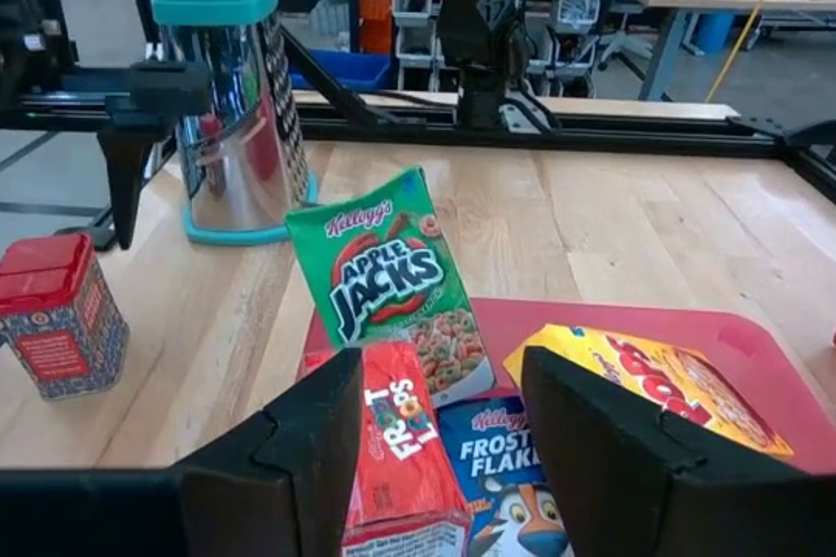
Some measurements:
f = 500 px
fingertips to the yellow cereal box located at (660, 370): 18.7 cm
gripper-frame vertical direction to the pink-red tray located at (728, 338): Down
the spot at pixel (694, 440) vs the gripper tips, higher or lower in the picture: Lower
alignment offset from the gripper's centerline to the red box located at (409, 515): Left by 0.6 cm, down by 5.6 cm
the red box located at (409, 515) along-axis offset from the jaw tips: 1.3 cm
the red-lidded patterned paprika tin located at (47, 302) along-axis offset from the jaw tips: 15.1 cm
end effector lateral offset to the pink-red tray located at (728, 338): Right by 18.2 cm
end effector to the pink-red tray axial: 16.1 cm
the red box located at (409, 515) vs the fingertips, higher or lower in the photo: Lower
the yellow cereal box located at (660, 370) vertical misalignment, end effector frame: Down by 7.3 cm
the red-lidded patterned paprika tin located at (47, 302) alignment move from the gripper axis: Left by 19.7 cm, down by 4.9 cm
